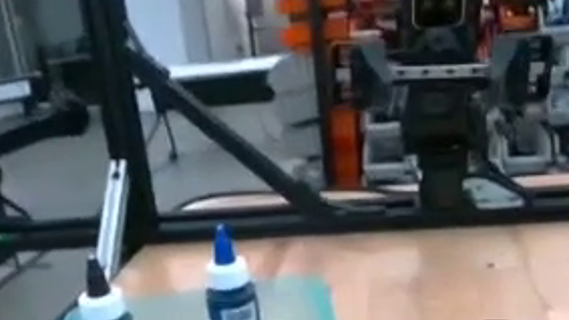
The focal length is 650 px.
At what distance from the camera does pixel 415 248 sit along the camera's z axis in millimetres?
679

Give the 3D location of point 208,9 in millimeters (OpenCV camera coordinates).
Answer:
(-506, -977, 4402)

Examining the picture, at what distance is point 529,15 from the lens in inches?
87.90

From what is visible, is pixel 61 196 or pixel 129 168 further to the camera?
pixel 61 196

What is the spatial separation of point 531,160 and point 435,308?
1876 mm

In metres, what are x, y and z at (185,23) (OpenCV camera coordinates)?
(-0.655, -0.890, 4.409)

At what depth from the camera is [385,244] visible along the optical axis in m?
0.70

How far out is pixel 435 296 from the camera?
562mm

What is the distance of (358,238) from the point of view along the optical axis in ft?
2.38

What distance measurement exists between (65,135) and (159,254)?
19.92 inches

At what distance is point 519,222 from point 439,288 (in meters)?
0.18

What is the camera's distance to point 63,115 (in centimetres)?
116.5

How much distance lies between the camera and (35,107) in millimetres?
1154

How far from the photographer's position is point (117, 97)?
0.77 meters

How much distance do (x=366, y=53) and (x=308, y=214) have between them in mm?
252

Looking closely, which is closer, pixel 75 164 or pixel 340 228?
pixel 340 228

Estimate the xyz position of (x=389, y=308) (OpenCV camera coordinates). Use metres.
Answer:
(0.089, 0.128, 0.551)

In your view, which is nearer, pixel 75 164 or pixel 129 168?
pixel 129 168

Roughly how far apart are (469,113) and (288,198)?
218 millimetres

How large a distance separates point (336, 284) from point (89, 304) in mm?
282

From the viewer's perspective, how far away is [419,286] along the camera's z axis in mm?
589
